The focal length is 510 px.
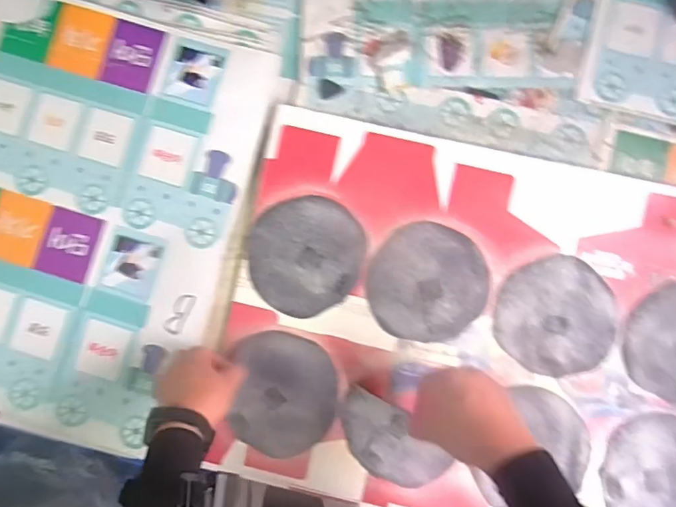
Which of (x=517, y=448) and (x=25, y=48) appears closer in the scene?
(x=517, y=448)

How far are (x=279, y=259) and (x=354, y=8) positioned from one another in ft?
1.153

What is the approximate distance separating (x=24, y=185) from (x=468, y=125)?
0.587 meters

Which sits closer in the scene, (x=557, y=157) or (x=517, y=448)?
(x=517, y=448)

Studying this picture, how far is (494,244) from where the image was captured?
0.650m

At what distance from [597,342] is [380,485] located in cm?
32.5

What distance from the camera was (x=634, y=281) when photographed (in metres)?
0.668

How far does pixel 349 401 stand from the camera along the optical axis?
0.633m

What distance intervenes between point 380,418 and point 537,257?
283 millimetres

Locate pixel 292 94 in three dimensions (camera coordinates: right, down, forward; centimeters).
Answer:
(-6.1, -20.9, 66.7)

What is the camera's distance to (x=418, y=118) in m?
0.673

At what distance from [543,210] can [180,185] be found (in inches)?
18.25

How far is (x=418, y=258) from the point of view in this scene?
2.127ft

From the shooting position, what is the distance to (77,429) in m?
0.614

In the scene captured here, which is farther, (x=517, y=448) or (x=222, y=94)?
(x=222, y=94)

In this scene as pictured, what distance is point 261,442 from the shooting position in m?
0.627

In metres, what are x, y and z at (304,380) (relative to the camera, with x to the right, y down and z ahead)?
(-0.042, 0.158, 0.632)

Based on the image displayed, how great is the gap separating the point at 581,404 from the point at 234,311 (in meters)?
0.445

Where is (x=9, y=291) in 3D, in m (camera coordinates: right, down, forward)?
(-0.423, 0.049, 0.630)

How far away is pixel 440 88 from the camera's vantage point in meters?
0.676

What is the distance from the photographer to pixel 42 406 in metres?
0.615
